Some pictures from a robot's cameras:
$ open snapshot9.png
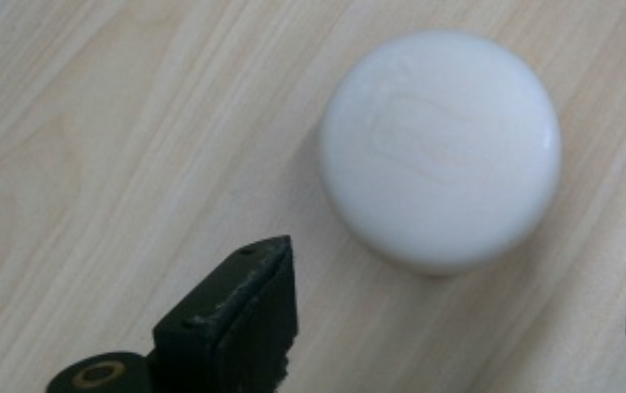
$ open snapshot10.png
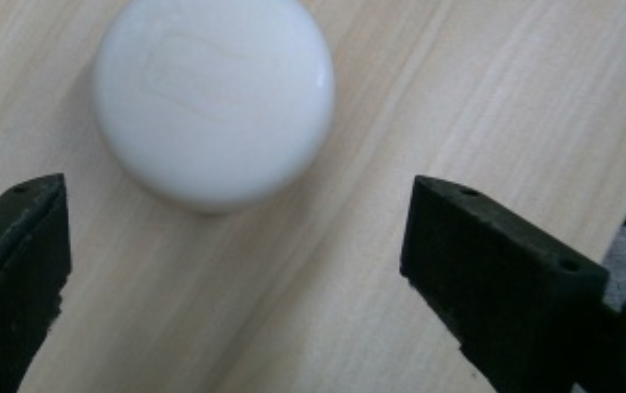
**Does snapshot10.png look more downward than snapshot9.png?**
Yes.

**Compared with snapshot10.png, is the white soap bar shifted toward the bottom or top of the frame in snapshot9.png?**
Bottom.

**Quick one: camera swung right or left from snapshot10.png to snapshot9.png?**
Left.

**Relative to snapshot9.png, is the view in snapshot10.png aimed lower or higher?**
Lower.

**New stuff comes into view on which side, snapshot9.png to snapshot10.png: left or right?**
Right.

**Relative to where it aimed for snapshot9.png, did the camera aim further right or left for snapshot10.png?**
Right.

